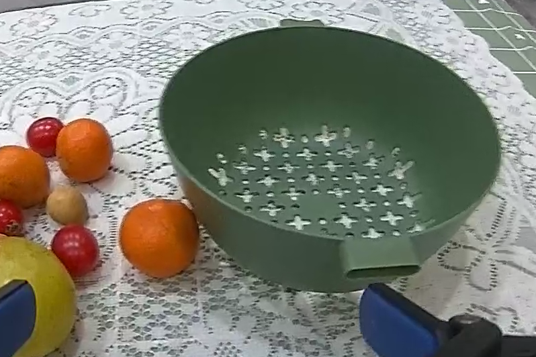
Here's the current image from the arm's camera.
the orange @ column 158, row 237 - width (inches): 1.8
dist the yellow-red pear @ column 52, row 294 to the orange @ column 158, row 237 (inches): 2.6
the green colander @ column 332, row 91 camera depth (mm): 357
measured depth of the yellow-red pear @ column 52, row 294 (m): 0.233
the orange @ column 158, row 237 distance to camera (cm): 26.7
